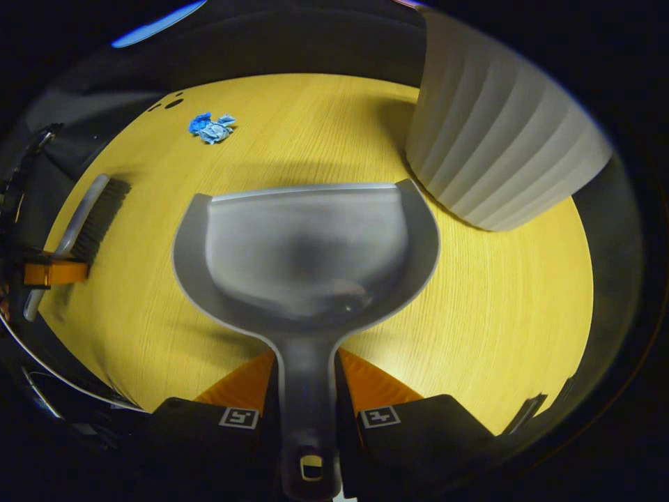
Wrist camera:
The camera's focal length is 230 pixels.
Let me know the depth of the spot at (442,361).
5.9 inches
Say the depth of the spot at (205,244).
6.5 inches
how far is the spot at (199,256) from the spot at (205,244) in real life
0.6 inches
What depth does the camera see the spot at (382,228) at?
7.0 inches
